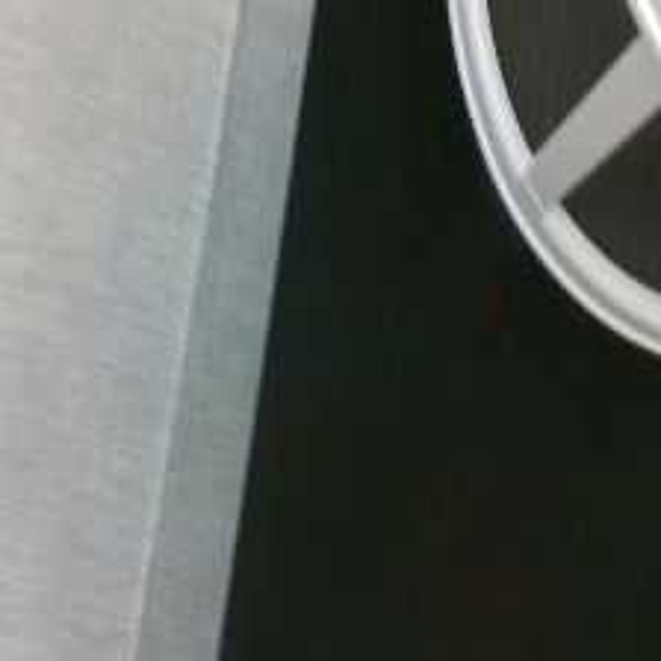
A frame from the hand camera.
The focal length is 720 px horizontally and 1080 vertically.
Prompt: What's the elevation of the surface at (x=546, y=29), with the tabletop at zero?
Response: 1.9 cm

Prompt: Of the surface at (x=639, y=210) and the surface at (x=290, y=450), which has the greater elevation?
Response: The surface at (x=639, y=210)

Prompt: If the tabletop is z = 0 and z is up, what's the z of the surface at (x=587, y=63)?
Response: 2.0 cm

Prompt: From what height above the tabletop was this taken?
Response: 39.9 cm

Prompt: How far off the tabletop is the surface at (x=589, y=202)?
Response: 2.6 cm

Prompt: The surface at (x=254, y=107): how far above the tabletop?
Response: 0.0 cm

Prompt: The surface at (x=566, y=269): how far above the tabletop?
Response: 1.8 cm

